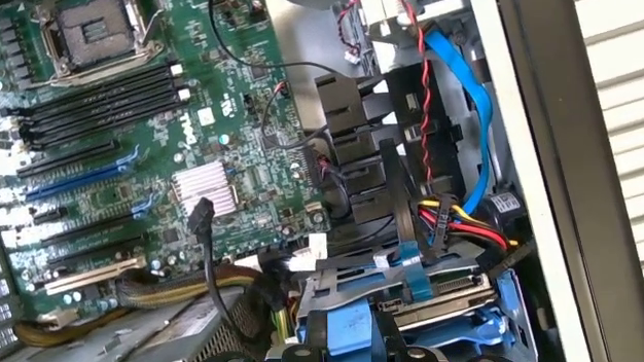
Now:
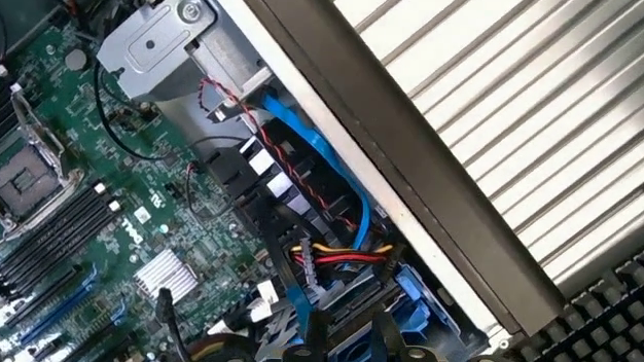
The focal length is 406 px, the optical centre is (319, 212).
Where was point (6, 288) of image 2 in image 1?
[32, 135]
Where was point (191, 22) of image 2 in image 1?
out of view
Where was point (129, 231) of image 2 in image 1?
[184, 128]
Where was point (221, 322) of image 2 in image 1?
[253, 258]
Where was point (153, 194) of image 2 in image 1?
[226, 100]
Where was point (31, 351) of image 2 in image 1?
[31, 210]
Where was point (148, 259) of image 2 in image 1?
[193, 165]
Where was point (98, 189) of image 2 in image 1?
[174, 70]
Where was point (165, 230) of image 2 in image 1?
[224, 142]
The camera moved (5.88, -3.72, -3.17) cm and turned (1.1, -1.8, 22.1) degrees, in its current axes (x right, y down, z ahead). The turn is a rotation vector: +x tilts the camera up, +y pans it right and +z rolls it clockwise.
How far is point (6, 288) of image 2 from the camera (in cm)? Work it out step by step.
In image 1: (32, 135)
Lens distortion: small
With the camera's turn undone = (32, 135) rotated by (-1.1, 1.8, -22.1) degrees = (45, 253)
Parallax in x = 45 - 6 = 39 px
Pixels from centre = 45 - 319 = -274 px
Depth = (focal length * move right - pixels from centre * move ahead) / parallax = (406 * 5.88 - (-274) * (-3.17)) / 39 = (2387.28 - 868.58) / 39 = 1518.7 / 39 = 38.9 cm
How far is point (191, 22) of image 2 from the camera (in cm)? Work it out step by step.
In image 1: out of view, so can't triangulate
Depth ~ 28.4 cm
